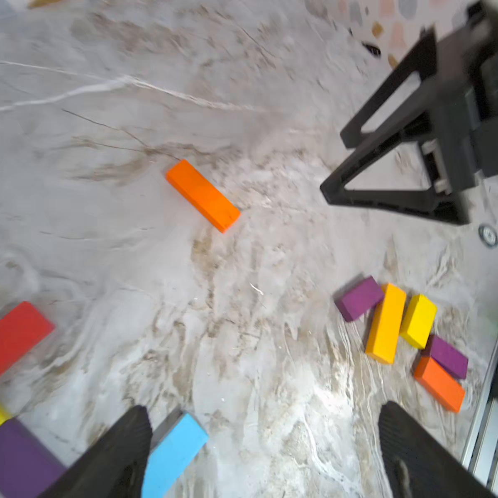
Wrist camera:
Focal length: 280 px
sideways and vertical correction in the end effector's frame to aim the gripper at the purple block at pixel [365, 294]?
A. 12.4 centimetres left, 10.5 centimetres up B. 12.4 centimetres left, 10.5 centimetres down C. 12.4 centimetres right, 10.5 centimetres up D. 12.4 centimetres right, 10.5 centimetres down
D
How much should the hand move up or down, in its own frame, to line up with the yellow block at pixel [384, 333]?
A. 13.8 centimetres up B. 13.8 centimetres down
B
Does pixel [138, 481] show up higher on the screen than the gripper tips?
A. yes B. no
B
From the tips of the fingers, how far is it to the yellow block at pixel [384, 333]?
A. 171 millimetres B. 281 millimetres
B
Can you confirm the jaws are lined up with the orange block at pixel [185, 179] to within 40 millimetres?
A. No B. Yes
A
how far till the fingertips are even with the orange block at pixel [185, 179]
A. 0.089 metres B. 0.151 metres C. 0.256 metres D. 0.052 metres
C
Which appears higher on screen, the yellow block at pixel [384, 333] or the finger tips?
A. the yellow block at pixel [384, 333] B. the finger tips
A
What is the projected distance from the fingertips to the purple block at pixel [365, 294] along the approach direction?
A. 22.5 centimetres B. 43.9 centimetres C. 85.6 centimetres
A
